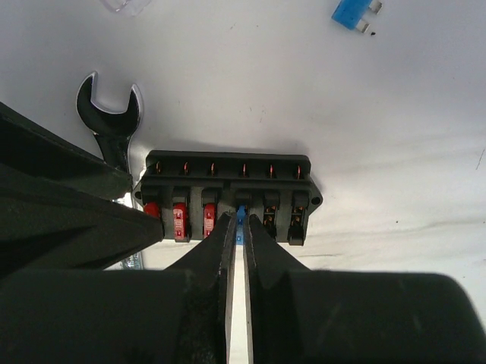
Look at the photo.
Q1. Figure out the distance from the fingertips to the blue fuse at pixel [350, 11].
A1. 4.5 inches.

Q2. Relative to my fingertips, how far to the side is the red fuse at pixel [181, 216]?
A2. Left by 1.1 inches.

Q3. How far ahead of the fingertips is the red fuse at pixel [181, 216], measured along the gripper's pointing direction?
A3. 0.2 inches.

